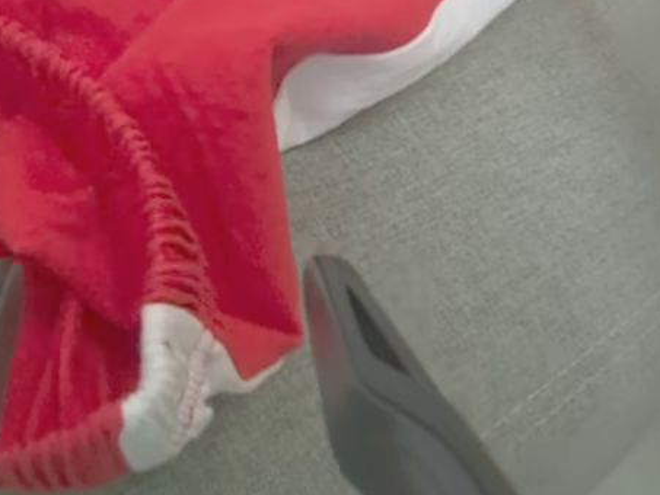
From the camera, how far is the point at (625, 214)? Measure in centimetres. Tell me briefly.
The z-distance from the camera to the point at (625, 214) is 22.1 cm.
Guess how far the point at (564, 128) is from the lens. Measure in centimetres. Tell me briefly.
Along the camera's viewing axis, the point at (564, 128) is 23.4 cm out.
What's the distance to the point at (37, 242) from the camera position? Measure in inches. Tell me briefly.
Looking through the camera, the point at (37, 242) is about 4.6 in away.
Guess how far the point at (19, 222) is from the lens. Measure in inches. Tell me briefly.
Measured from the camera, the point at (19, 222) is 4.6 in away.
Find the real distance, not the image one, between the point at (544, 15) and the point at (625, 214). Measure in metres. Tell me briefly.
The point at (544, 15) and the point at (625, 214) are 0.086 m apart.
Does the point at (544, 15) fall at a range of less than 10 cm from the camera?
no
